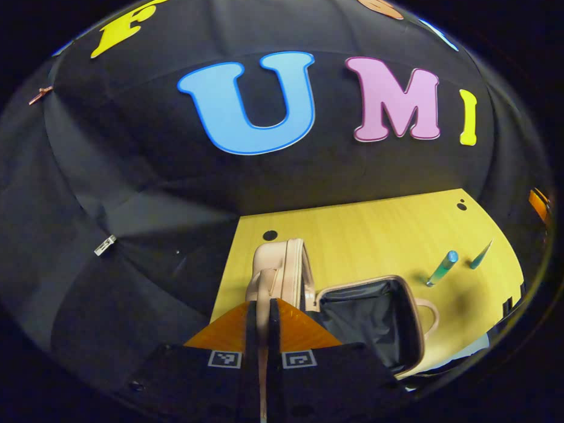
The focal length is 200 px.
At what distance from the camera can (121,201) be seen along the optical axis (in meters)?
0.47

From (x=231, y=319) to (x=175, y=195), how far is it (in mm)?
622

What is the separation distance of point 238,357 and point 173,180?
2.061 ft

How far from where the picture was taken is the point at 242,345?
7.4 centimetres

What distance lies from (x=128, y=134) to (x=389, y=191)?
91.8 cm

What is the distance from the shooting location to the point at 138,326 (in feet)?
1.32

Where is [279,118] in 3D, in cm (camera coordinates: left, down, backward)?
(0.3, -26.5, -44.5)

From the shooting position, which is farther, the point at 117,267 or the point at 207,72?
the point at 117,267

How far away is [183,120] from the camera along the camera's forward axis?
0.41 metres

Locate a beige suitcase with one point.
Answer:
(281, 264)

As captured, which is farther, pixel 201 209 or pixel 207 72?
pixel 201 209

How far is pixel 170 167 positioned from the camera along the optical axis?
52.1cm

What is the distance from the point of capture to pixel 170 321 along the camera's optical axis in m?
0.53

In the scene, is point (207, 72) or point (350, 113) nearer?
point (207, 72)

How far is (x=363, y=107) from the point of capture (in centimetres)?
42.8

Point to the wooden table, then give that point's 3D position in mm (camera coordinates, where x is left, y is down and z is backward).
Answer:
(361,227), at (-278, 64, -643)

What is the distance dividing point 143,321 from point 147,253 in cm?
28.6

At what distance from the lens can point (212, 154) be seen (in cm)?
51.1

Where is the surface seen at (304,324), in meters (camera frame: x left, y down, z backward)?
(-0.015, 0.078, -0.101)
